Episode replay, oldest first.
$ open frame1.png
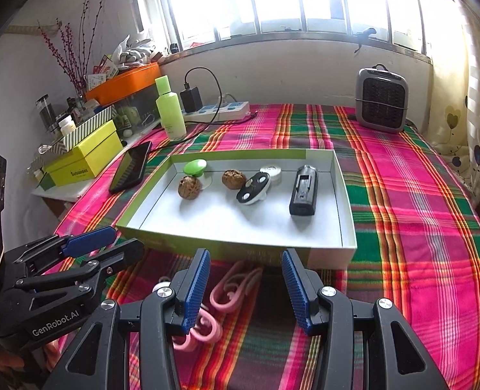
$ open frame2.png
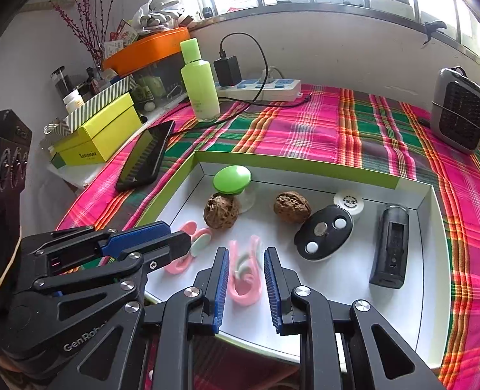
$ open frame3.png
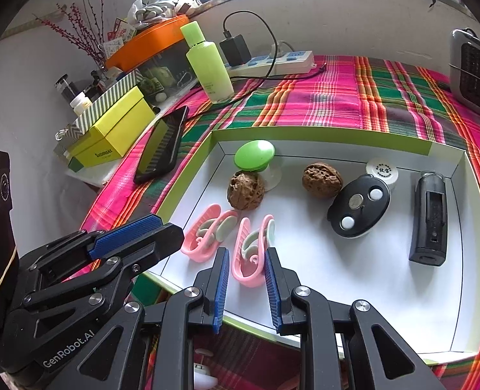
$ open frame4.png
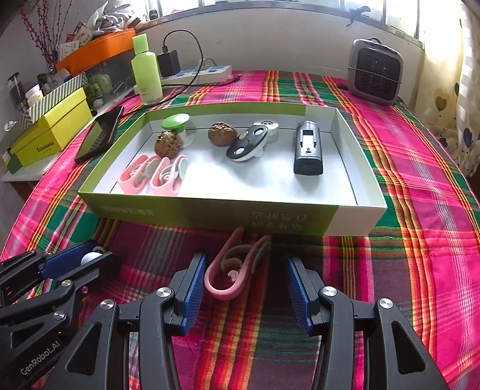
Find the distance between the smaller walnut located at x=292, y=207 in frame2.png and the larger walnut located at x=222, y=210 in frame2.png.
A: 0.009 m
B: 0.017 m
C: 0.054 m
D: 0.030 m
C: 0.054 m
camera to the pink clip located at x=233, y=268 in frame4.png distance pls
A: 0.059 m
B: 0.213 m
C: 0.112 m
C: 0.112 m
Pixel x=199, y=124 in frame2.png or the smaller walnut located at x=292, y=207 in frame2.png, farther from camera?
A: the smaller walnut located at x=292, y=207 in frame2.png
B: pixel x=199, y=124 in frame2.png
B: pixel x=199, y=124 in frame2.png
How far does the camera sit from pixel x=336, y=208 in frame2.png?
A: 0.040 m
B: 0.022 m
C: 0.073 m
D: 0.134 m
D: 0.134 m
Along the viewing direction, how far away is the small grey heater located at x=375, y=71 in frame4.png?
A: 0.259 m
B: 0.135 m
A: 0.259 m
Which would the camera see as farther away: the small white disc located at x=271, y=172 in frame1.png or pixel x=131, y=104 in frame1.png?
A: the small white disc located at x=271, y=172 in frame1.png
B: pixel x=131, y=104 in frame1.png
B: pixel x=131, y=104 in frame1.png
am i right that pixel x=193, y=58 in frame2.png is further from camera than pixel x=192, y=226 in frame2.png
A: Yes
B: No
A: Yes
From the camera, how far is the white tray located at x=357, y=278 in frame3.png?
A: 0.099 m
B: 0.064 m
A: 0.099 m
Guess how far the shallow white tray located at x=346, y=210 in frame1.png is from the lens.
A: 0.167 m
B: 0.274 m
A: 0.167 m
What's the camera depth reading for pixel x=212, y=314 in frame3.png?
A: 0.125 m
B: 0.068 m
B: 0.068 m
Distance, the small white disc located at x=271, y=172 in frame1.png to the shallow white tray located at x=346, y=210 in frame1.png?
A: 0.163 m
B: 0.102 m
B: 0.102 m
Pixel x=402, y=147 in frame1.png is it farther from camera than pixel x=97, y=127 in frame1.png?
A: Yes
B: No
B: No
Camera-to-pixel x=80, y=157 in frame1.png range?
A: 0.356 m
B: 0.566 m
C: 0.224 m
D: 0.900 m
A: 0.356 m
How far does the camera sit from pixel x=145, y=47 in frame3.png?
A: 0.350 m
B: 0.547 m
A: 0.350 m
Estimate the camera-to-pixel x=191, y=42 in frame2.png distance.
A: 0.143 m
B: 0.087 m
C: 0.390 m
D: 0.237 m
D: 0.237 m
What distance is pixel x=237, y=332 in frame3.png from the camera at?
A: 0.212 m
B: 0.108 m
B: 0.108 m
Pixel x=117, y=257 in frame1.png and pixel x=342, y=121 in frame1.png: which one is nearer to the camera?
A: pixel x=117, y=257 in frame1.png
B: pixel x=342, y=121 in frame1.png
A: pixel x=117, y=257 in frame1.png
